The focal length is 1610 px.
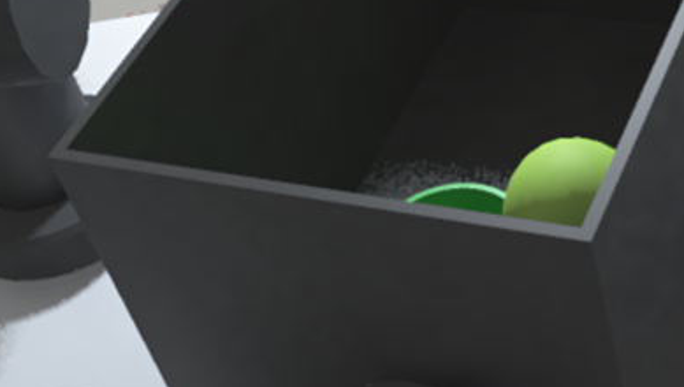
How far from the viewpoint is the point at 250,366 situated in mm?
799

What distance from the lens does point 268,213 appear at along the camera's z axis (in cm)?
69.7

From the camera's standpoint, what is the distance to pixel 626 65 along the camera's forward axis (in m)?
1.011

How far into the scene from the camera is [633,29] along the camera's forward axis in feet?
3.396

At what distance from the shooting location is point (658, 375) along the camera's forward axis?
0.724 meters

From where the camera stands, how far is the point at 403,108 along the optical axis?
1.035 metres

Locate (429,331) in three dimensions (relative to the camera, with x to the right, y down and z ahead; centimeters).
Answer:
(3.9, 6.0, 71.0)

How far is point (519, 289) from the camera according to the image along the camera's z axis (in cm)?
65.9

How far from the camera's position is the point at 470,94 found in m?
1.030

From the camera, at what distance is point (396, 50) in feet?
3.330
